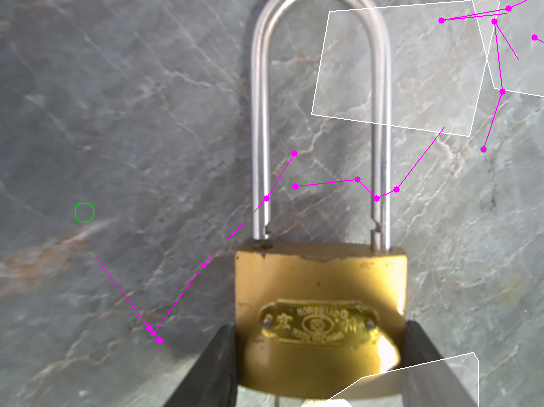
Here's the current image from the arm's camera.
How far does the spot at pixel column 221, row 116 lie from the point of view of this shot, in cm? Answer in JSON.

{"result_cm": 9.3}

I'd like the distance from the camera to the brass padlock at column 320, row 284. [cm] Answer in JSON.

{"result_cm": 8.2}

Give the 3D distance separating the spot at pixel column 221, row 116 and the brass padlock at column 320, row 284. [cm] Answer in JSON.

{"result_cm": 6.0}

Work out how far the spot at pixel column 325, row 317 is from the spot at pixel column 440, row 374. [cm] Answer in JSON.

{"result_cm": 3.2}

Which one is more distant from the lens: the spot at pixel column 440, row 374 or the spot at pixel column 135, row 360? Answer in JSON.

{"result": "spot at pixel column 135, row 360"}

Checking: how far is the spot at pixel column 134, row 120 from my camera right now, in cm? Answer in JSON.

{"result_cm": 9.0}

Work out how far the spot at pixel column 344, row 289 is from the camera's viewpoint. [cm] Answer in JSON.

{"result_cm": 8.1}

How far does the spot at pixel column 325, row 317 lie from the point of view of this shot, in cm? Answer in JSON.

{"result_cm": 8.2}

